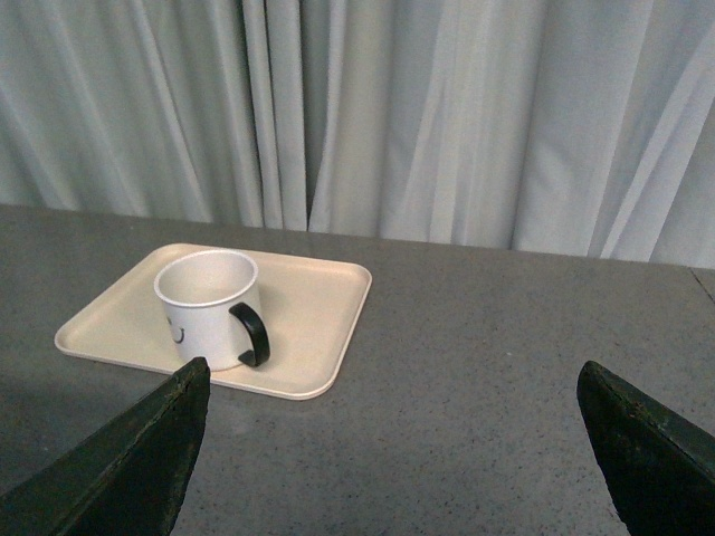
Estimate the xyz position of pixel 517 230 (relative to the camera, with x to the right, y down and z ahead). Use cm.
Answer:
(21.8, -5.9, 60.5)

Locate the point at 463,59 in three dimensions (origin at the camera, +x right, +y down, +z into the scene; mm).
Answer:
(119, -241, 499)

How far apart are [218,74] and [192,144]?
122 millimetres

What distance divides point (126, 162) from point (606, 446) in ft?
2.489

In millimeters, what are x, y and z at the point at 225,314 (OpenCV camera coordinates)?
(-117, 36, 393)

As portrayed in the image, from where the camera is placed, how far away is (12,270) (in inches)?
24.12

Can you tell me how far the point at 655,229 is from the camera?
55.3 centimetres

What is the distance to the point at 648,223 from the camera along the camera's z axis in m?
0.552

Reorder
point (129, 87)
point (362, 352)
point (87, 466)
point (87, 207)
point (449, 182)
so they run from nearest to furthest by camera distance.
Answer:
point (87, 466), point (362, 352), point (449, 182), point (129, 87), point (87, 207)

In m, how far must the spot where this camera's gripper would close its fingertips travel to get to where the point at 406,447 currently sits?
0.288

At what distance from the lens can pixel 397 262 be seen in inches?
24.25

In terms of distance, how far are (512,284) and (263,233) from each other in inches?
14.71

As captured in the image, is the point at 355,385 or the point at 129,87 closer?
the point at 355,385

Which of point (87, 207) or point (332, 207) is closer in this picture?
point (332, 207)

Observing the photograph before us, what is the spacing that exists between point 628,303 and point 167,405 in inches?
22.43

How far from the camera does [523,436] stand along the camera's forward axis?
0.369 metres

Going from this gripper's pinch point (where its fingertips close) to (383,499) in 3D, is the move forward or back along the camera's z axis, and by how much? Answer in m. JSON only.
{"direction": "forward", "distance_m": 0.223}

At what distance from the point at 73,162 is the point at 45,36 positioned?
0.628ft

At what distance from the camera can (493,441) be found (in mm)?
364

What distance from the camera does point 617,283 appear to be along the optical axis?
1.846 feet

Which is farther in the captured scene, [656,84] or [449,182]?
[449,182]

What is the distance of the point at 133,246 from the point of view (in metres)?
0.672

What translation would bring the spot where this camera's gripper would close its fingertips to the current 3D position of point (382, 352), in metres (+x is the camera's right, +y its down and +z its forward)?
(0.017, 0.058, 0.357)

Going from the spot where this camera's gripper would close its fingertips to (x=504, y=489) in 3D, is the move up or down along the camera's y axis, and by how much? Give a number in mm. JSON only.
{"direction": "down", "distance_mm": 138}

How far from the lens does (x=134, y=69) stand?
61.1 cm

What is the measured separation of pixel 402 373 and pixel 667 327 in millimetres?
305

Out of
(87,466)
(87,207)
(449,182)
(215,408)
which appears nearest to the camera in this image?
(87,466)
